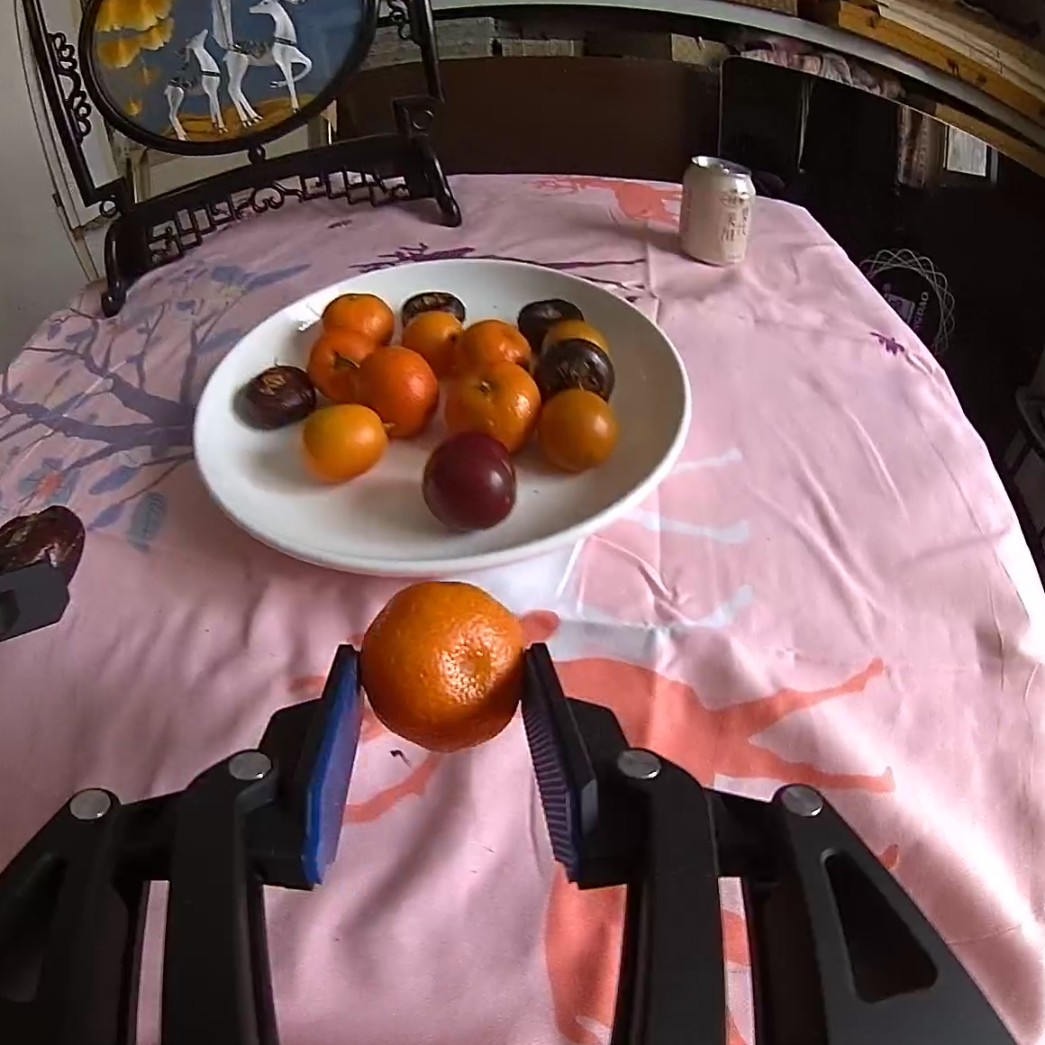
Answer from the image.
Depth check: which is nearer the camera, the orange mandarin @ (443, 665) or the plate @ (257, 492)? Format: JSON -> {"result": "orange mandarin"}
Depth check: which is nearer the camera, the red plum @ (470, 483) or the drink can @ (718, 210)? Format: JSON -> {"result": "red plum"}
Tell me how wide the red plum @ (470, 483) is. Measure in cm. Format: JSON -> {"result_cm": 3.8}
